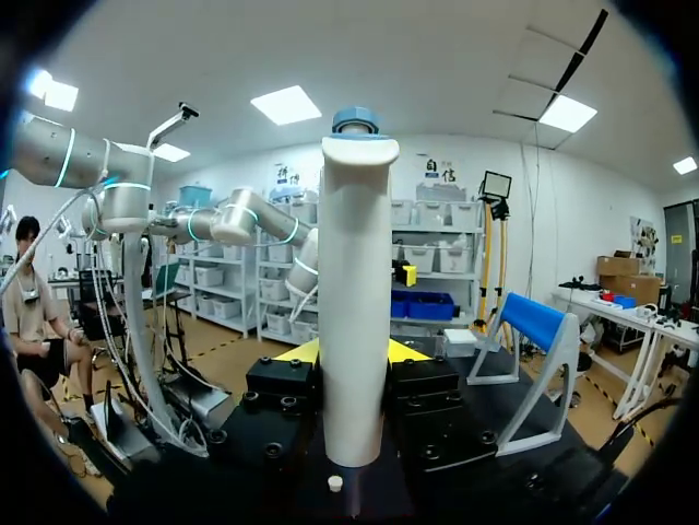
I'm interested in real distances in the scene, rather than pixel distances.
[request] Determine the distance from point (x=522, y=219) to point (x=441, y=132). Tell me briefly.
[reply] Straight line: 1.45 m.
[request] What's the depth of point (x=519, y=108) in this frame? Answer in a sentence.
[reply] I'd estimate 1.54 m.
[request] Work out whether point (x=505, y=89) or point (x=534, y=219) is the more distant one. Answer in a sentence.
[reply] That's point (x=534, y=219).
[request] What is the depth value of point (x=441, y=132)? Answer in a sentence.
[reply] I'd say 2.44 m.
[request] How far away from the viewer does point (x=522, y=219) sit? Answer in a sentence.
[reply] It's roughly 2.19 m from the lens.
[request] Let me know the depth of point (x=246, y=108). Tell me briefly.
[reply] Roughly 1.98 m.
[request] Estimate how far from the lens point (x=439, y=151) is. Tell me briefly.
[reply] Somewhere near 2.47 m.
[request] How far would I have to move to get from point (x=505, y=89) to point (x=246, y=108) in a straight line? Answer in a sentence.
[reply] My estimate is 2.65 m.
